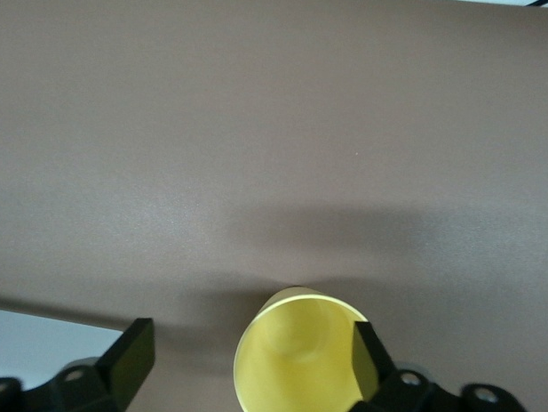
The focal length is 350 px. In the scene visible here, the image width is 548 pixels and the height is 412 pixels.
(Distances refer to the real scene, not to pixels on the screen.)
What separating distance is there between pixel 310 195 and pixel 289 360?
0.120 meters

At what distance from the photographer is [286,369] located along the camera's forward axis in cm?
23.2

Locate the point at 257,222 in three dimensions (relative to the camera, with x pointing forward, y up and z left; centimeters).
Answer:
(25.6, -1.2, 1.3)

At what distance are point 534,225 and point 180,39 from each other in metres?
0.305

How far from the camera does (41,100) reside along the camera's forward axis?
26.0 centimetres

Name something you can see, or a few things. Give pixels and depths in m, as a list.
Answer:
- cup [290,367]: 0.236 m

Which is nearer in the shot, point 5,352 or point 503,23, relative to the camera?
point 5,352

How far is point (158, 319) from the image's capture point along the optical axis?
0.821 ft

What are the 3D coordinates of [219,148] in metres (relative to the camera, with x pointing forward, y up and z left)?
(0.260, 0.043, 0.041)

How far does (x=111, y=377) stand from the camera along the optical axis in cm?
11.4

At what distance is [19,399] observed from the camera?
0.324 feet

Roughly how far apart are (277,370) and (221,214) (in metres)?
0.114

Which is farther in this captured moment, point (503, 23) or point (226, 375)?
point (503, 23)

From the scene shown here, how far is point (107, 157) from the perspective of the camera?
0.258m

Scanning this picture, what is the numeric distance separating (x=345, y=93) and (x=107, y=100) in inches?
7.13

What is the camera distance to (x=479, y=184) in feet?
0.853

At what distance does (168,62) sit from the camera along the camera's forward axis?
10.38 inches
